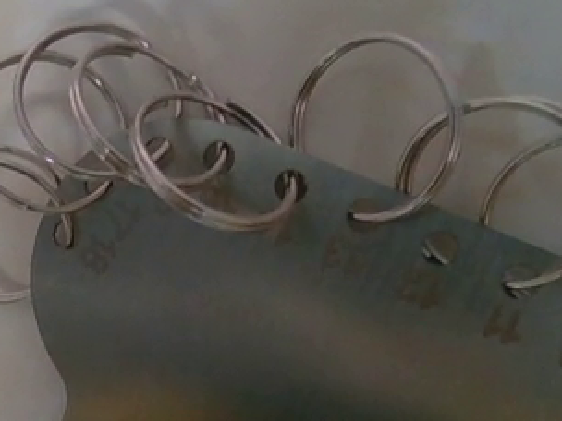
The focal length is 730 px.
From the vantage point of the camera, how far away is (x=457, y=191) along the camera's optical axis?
9.7 centimetres

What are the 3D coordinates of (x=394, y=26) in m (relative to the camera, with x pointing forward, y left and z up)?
(0.100, -0.014, 0.023)

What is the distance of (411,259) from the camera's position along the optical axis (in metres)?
0.094

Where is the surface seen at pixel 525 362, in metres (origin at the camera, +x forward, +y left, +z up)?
(0.091, -0.030, -0.019)

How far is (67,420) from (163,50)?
0.180ft

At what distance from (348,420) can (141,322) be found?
31mm

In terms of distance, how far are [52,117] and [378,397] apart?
0.199 ft

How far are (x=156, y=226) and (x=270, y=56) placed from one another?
28mm

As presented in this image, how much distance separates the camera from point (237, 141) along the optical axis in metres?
0.100

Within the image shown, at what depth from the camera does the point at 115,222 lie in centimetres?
10.2

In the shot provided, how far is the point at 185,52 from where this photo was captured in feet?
0.340

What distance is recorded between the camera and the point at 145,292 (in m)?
0.100

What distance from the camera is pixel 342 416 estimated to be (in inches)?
3.73

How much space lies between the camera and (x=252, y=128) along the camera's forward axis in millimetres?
101

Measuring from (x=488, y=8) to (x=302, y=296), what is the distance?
0.043m

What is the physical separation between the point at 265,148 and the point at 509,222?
0.032 metres

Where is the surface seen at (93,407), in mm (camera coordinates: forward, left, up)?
(100, 27, -28)

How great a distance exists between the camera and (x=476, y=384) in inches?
3.63
